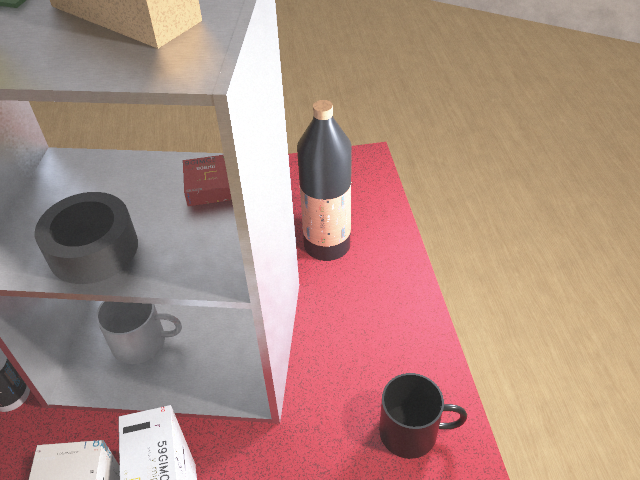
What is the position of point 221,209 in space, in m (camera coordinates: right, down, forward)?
(-0.130, -0.040, 0.845)

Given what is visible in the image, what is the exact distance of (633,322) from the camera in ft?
6.26

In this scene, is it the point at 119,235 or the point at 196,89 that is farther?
the point at 119,235

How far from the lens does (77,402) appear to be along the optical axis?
97.7cm

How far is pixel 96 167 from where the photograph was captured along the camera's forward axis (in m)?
0.91

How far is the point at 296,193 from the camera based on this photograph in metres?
1.30

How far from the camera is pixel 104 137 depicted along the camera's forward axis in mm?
2591

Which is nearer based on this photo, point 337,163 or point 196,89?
point 196,89

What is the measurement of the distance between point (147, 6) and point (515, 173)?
2021mm

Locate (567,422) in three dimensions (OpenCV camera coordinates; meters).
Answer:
(0.658, 0.485, 1.700)

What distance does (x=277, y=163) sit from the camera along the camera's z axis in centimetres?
81.9

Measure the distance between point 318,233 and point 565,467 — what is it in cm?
99.1

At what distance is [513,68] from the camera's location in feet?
9.32

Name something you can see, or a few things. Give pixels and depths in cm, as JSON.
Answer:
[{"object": "bottle", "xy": [325, 185], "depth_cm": 103.3}]

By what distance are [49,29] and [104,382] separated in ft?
1.91

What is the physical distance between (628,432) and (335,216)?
111.9cm

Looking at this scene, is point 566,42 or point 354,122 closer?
point 354,122

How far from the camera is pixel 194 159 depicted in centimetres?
87.7
